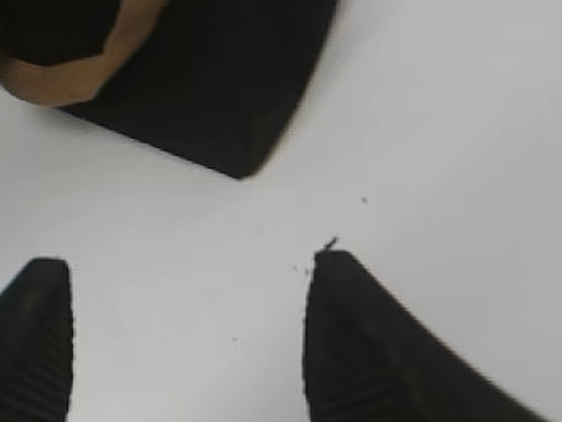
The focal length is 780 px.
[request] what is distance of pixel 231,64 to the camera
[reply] 412 mm.
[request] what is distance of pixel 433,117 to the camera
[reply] 493 mm.
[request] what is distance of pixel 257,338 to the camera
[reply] 447 mm.
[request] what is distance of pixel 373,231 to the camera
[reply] 469 mm.
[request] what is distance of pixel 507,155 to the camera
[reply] 487 mm.
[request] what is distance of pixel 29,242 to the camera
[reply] 458 mm.
